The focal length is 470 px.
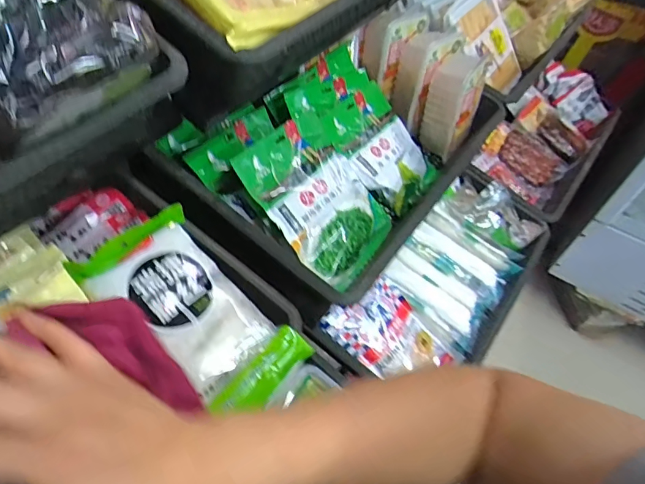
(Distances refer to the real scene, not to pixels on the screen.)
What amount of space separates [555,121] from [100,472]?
1.38 metres

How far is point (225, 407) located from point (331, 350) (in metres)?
0.34

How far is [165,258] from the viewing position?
1.716 ft

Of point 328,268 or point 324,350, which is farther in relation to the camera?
point 324,350

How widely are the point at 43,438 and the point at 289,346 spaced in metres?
0.36

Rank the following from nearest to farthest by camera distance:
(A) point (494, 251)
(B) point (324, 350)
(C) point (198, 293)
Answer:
1. (C) point (198, 293)
2. (B) point (324, 350)
3. (A) point (494, 251)

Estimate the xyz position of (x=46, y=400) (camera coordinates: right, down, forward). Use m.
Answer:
(-0.128, 0.074, 0.207)

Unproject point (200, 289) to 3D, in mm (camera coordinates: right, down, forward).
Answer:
(-138, 54, 517)

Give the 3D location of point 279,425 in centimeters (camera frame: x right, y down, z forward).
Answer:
(-2.4, 10.3, 26.2)

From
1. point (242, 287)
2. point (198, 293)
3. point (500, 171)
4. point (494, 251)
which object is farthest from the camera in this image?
point (500, 171)

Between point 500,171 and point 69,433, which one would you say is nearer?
point 69,433

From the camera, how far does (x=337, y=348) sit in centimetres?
81.2

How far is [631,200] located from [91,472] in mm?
1594

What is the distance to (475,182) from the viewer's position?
110.7cm

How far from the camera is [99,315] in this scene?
0.901 ft

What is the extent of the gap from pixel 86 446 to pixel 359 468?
15.2 cm

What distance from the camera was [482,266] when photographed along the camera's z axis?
1008 mm

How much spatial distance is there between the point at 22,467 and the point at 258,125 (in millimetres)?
651

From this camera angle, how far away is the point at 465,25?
988mm

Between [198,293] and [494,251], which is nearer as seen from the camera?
[198,293]

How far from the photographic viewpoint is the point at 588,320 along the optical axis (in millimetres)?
1731

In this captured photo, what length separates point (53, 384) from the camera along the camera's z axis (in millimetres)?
217

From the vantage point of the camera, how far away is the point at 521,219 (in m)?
1.08
